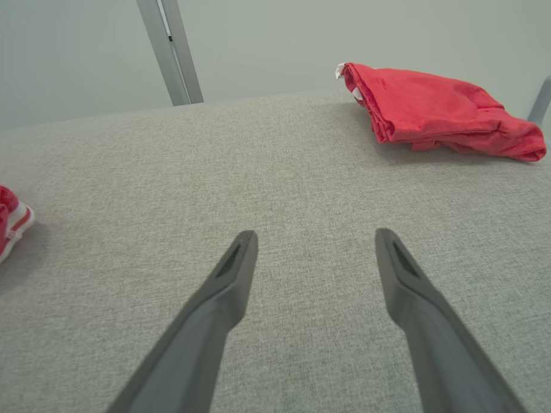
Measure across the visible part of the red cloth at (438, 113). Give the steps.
Real span ≈ 15.7 cm
Edges: (359, 103), (538, 127)
Span in pixels = √((538 − 359)² + (127 − 103)²) = 181 px
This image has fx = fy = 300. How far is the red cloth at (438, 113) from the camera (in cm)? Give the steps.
Depth = focal length × real span / span in pixels = 300 × 15.7 / 181 = 26.0 cm
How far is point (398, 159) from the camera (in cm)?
26.0
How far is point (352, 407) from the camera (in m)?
0.13
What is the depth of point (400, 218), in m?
0.21
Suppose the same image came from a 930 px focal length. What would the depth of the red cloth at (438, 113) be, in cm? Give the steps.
Depth = focal length × real span / span in pixels = 930 × 15.7 / 181 = 80.7 cm
